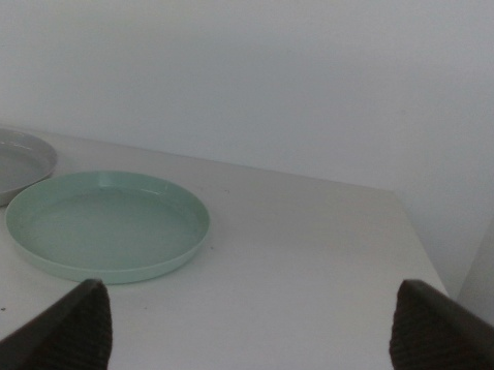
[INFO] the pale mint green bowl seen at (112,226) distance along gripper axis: 311mm.
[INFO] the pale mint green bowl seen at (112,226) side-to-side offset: 121mm to the left.
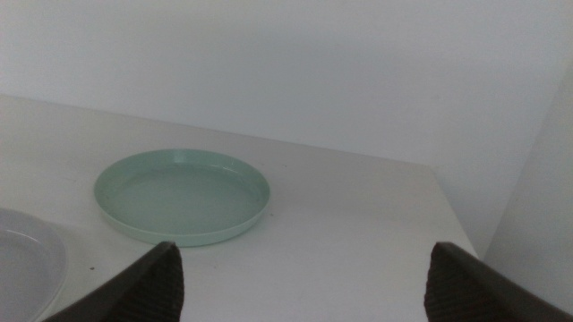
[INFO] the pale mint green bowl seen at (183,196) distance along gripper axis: 312mm.
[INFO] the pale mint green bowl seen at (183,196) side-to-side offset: 121mm to the left.
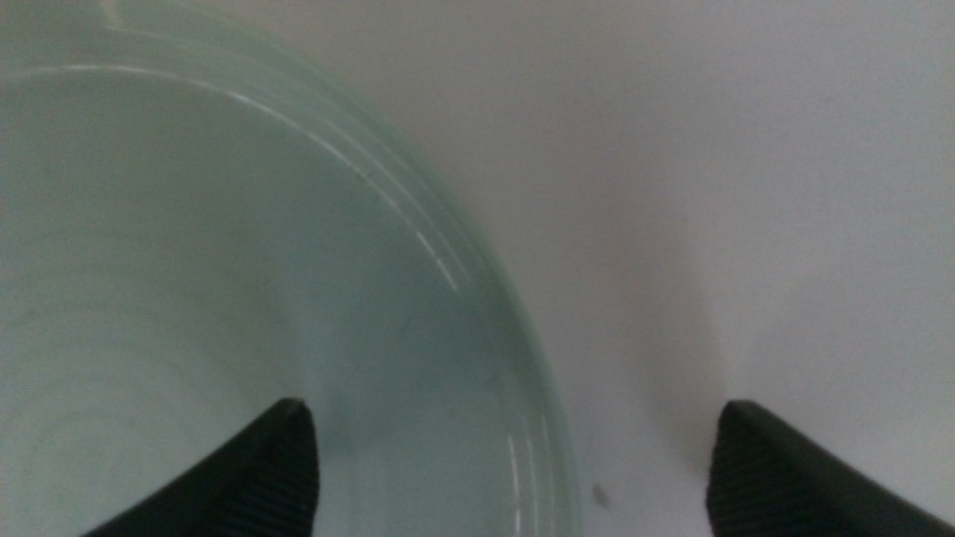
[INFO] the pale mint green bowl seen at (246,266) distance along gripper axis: 12mm.
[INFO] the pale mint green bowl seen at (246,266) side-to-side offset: 47mm to the left.
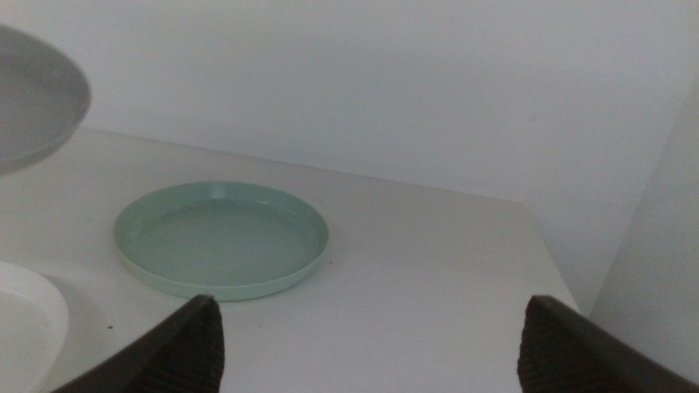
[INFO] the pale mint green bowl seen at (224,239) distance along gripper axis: 311mm.
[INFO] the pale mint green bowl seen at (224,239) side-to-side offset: 121mm to the left.
